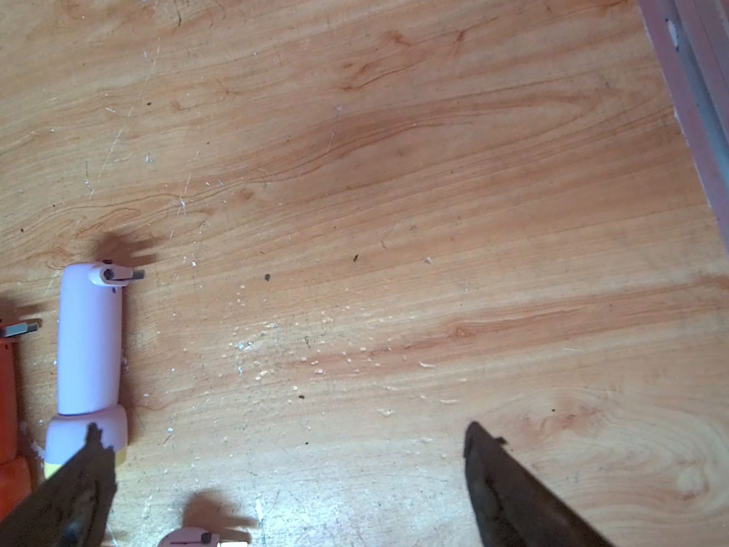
Q: Find the depth of pixel (19, 500). Measure in cm. A rough figure will do. Format: JSON
A: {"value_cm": 21}
Q: Tell me the distance from the viewpoint to pixel (284, 59). Measure in cm. A rough figure will do. Format: JSON
A: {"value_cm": 25}
Q: Along the viewing direction, how far away is pixel (179, 457) (cm)? A rough figure will do. Format: JSON
A: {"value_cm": 24}
Q: Distance between pixel (435, 132) and pixel (542, 27) please
Measure in cm. A rough figure will do. Format: JSON
A: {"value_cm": 9}
Q: Tell me how far into the scene pixel (435, 132) sits, measured from the camera. Measure in cm. A rough figure will do. Format: JSON
A: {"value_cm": 25}
Q: What depth would a depth sensor at the camera report for pixel (679, 312) (cm)? A rough figure will do. Format: JSON
A: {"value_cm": 25}
Q: What depth does the camera see pixel (542, 27) at (cm)? A rough figure will do. Format: JSON
A: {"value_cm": 26}
